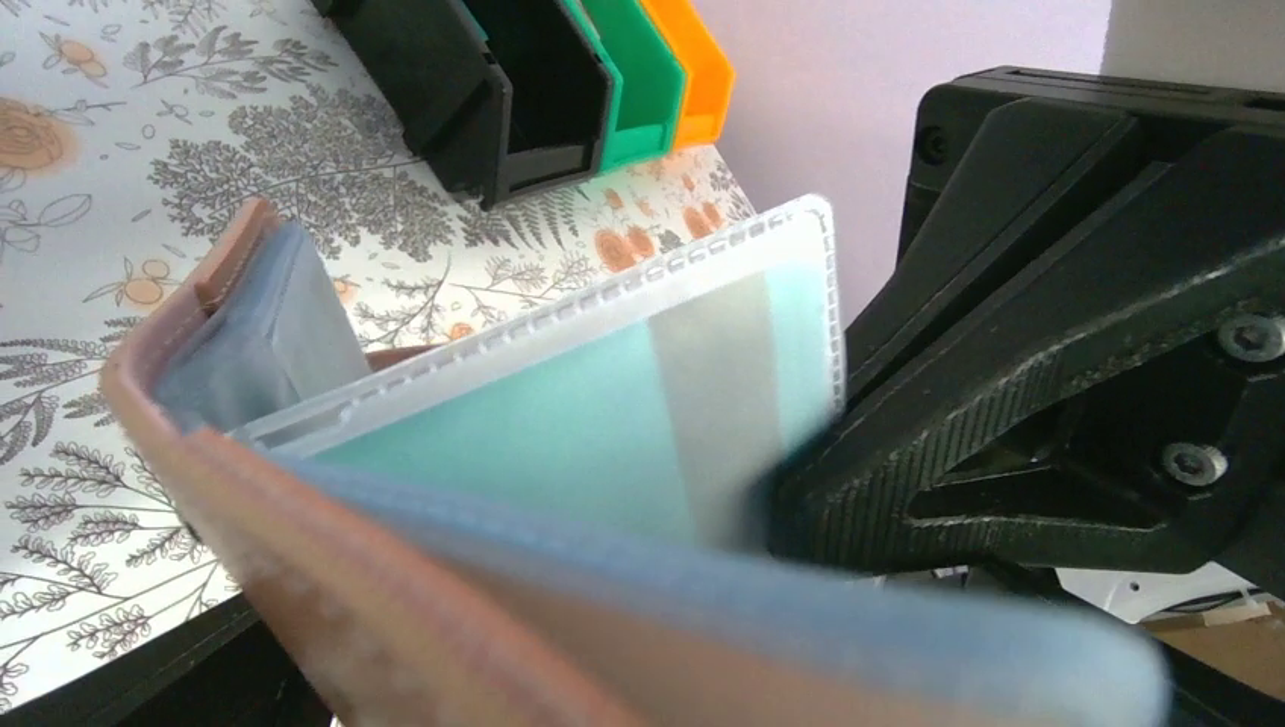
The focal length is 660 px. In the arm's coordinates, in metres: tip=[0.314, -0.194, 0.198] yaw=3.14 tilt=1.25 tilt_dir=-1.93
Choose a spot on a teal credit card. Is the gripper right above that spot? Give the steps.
Teal credit card: pixel (626, 430)
Spot straight below the gripper: (657, 598)
Gap right in the image ≈ -0.029 m
Gap up in the image ≈ 0.006 m
Image right, in the arm's axes = (cos(yaw), sin(yaw)) = (cos(3.14), sin(3.14)) = (-1.000, 0.002)
Image up, in the arm's axes = (-sin(yaw), cos(yaw)) = (-0.002, -1.000)
Move = gap right · image right + gap up · image up = -0.029 · (-1.000, 0.002) + 0.006 · (-0.002, -1.000) = (0.029, -0.006) m
Goal = tip + move = (0.314, -0.194) + (0.029, -0.006) = (0.343, -0.200) m
Length of the move = √(0.029² + (-0.006)²) = 0.030 m
Lined up (within 0.02 m)? 0.030 ≥ 0.02, so no
